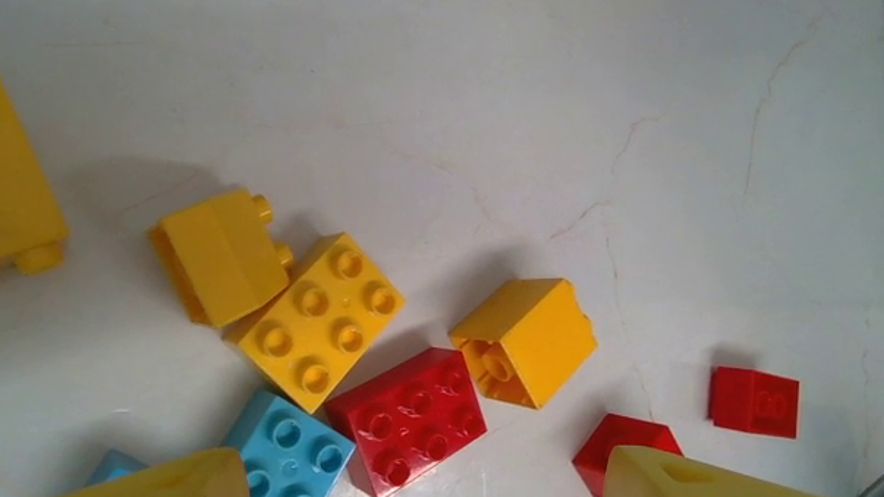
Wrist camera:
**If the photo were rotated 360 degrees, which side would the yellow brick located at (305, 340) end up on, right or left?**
Left.

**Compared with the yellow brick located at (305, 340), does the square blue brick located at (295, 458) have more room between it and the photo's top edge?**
Yes.

